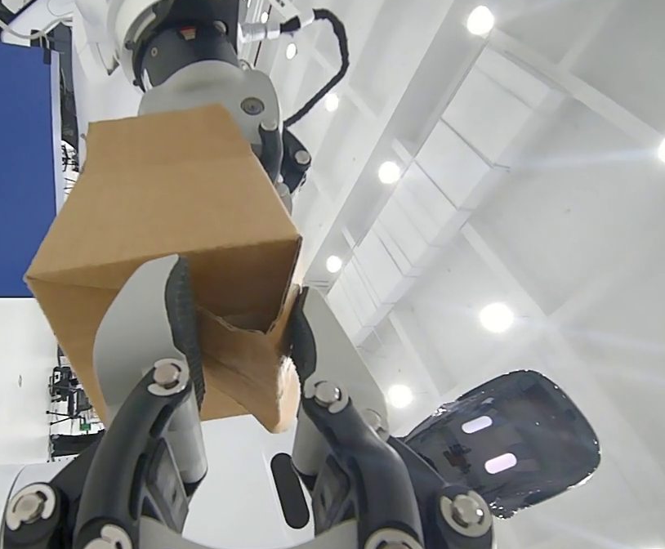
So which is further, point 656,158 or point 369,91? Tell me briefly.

Point 369,91 sits farther back.

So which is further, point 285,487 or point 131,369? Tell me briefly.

Point 285,487 sits farther back.

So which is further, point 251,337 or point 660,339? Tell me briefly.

Point 660,339 sits farther back.

